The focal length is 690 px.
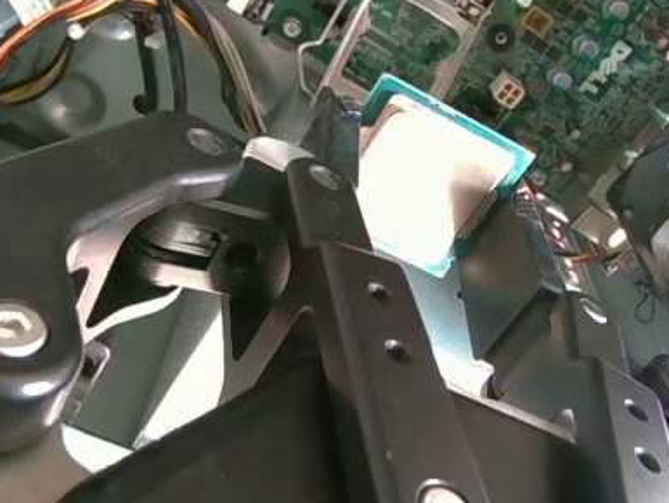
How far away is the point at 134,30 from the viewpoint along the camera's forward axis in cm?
30.2

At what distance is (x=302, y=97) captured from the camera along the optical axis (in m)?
0.287

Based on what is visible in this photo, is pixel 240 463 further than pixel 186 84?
No

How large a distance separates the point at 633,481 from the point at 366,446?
3.5cm

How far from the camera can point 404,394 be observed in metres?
0.074

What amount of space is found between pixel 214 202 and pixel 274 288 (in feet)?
0.056

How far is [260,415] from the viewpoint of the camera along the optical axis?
72mm

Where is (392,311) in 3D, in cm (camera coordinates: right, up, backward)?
(0.7, -0.7, -8.6)

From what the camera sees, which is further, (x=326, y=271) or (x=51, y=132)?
(x=51, y=132)

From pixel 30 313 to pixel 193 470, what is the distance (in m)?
0.022

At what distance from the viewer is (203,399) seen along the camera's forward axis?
20.9 centimetres

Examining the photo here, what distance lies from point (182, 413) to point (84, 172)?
137 millimetres

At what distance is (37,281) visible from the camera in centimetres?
7.1

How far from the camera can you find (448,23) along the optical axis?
0.898 feet

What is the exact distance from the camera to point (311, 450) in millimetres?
71

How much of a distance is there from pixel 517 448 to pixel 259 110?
0.825ft

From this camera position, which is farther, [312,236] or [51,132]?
[51,132]

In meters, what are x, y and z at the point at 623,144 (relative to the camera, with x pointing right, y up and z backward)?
(0.133, 0.049, -0.307)

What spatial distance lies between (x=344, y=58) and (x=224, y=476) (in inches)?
9.11

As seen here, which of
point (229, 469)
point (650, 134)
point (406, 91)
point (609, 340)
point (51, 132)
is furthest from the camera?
point (51, 132)

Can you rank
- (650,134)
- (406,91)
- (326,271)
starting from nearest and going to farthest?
1. (326,271)
2. (406,91)
3. (650,134)

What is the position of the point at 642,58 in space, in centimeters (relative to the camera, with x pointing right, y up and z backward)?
(13.3, 8.3, -28.5)

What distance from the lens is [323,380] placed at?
80mm
